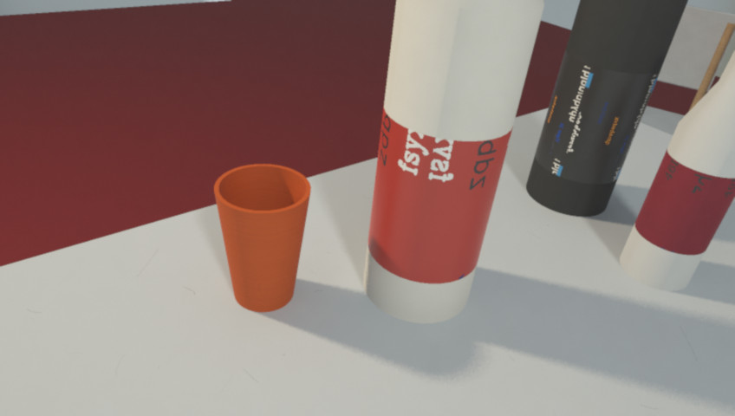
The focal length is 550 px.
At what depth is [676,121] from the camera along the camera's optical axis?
2072 mm

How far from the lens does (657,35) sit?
47.4 cm

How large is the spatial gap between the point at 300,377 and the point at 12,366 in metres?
0.18

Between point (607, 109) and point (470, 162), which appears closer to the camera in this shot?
point (470, 162)

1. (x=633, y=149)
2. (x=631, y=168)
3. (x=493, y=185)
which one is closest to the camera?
(x=493, y=185)

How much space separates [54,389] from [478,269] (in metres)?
0.33

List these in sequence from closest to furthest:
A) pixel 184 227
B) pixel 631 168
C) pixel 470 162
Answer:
pixel 470 162 < pixel 184 227 < pixel 631 168

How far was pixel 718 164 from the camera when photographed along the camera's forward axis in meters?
0.42

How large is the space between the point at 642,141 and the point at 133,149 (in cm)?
220.4

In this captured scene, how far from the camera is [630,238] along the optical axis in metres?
0.50

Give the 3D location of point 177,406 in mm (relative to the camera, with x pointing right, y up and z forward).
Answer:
(-118, -123, 338)

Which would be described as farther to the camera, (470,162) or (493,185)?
(493,185)

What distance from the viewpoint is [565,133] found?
0.54 metres

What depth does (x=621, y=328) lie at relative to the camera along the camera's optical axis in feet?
1.43

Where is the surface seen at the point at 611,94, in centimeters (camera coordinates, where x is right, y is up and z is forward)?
(22.4, 10.4, 50.2)

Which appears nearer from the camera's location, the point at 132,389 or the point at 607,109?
the point at 132,389

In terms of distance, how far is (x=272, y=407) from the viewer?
34.4cm

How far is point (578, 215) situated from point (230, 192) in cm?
36.6

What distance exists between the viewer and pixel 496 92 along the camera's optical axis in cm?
32.3

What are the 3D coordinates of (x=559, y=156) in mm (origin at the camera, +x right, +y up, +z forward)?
(194, 52, 552)

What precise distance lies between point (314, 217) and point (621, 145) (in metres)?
0.31

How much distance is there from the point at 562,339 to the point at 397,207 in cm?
16.9

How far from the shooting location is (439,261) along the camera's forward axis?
38.7 cm
